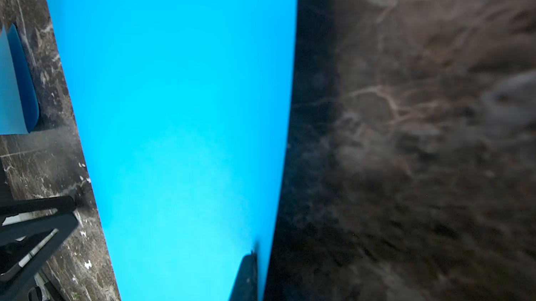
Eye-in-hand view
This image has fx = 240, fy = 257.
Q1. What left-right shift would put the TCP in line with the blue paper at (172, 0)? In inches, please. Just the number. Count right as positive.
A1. -1.3

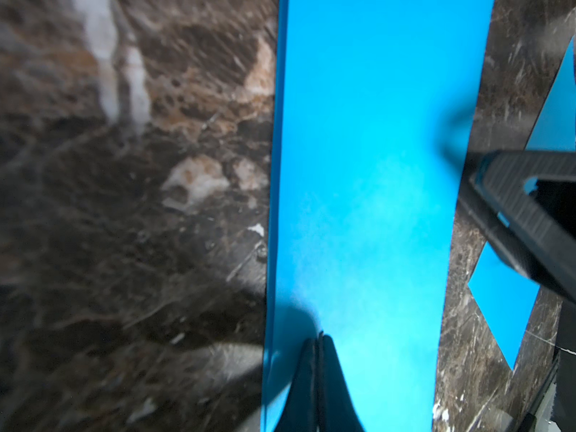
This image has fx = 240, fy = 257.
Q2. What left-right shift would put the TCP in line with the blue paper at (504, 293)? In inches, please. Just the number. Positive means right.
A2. 7.4

